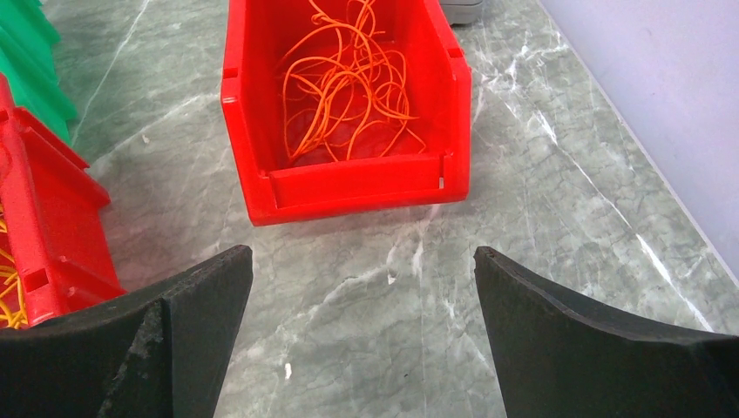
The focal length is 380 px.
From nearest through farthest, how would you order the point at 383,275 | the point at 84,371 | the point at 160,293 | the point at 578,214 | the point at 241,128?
the point at 84,371 < the point at 160,293 < the point at 241,128 < the point at 383,275 < the point at 578,214

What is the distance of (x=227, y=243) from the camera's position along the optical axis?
0.733 feet

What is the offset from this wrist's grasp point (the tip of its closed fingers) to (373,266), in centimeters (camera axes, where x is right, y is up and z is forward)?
(0.4, -1.6, 7.0)

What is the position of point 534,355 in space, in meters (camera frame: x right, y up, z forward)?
(0.039, -0.037, 0.093)

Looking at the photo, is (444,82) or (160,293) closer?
(160,293)

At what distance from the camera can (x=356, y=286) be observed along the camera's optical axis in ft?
0.698

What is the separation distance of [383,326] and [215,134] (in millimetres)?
174

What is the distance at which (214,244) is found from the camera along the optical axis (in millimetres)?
223

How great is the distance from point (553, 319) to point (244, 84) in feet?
0.556

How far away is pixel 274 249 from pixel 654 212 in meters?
0.242

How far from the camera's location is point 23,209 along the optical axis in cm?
14.4

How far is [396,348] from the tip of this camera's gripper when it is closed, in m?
0.075

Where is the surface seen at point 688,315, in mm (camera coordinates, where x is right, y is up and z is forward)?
(175, -61, 210)

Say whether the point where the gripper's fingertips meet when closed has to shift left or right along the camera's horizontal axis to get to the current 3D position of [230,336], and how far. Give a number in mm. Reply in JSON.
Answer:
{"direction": "left", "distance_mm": 44}

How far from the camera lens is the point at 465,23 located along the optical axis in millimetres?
320

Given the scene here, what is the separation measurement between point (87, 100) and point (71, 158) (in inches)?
4.00

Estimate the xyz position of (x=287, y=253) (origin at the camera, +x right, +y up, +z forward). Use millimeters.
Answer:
(-52, -27, 221)

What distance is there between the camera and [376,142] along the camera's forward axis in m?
0.258

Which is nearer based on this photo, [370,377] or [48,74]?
[370,377]

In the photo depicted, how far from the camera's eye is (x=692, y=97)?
26.5cm

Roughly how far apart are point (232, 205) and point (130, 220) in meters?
0.061

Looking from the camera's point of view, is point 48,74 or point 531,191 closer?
point 531,191

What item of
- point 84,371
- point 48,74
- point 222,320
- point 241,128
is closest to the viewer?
point 84,371

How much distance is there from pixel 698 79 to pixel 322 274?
0.939 ft

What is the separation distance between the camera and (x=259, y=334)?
19.8cm

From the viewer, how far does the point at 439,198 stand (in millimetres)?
210

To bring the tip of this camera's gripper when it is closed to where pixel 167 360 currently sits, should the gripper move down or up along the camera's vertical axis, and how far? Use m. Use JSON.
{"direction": "down", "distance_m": 0.018}
